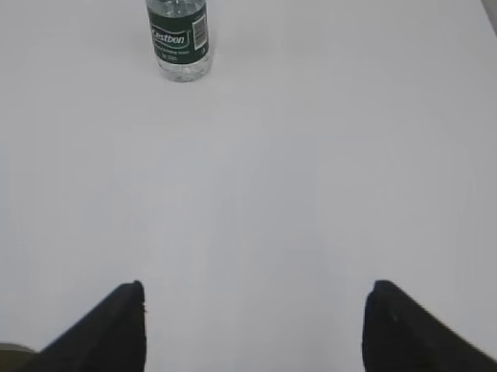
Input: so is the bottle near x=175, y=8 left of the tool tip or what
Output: yes
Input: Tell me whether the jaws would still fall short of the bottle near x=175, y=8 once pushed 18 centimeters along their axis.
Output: yes
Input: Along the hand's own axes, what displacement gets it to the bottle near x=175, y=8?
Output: left: 6.2 centimeters; up: 5.3 centimeters; forward: 37.0 centimeters
